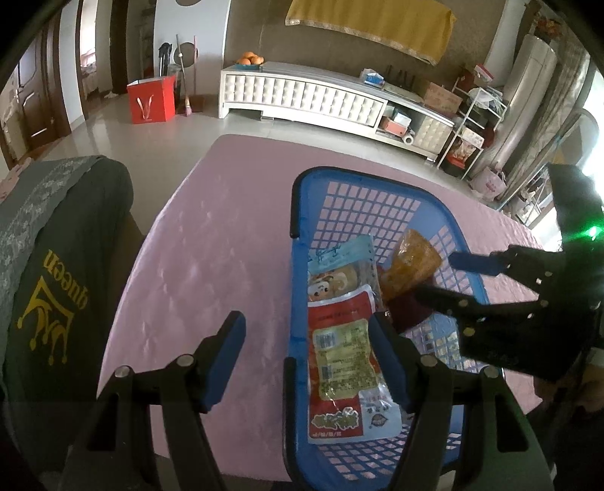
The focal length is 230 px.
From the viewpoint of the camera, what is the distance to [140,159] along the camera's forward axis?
0.978 m

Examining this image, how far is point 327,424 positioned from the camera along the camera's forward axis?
151 mm

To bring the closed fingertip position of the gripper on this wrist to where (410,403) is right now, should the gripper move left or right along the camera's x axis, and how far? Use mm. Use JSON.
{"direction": "right", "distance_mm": 35}

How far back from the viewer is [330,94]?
1.188m

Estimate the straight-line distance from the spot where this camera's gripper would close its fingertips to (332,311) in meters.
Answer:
0.086

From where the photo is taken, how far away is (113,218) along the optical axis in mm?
385

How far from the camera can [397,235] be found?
25.2 centimetres

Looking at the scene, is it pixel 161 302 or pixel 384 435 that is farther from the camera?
pixel 161 302

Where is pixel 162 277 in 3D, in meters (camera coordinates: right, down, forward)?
(-0.166, 0.028, 0.233)

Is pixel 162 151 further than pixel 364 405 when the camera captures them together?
Yes

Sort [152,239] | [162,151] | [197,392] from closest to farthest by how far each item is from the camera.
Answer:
[197,392]
[152,239]
[162,151]

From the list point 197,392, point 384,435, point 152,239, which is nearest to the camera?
point 197,392

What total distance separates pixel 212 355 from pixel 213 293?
0.178m

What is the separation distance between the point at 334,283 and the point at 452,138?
175.4 centimetres

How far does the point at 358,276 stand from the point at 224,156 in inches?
12.91

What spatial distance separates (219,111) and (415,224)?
155.5 centimetres

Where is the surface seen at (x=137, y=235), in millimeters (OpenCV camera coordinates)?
(-422, -46, 470)

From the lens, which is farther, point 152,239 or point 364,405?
point 152,239

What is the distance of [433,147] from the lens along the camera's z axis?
1421 mm

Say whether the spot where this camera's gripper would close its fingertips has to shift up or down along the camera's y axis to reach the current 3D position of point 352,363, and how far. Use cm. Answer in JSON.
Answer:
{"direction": "down", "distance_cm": 5.8}

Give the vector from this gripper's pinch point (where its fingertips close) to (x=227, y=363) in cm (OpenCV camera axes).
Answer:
(-3.2, 1.1, -4.7)

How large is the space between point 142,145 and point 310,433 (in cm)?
157.4

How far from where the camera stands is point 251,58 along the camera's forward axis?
1054 mm

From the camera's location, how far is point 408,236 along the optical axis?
243 mm

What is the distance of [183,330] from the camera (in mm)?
208

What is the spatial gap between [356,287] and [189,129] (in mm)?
1506

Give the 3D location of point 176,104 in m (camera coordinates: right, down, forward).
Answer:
(-0.960, -1.110, 1.264)
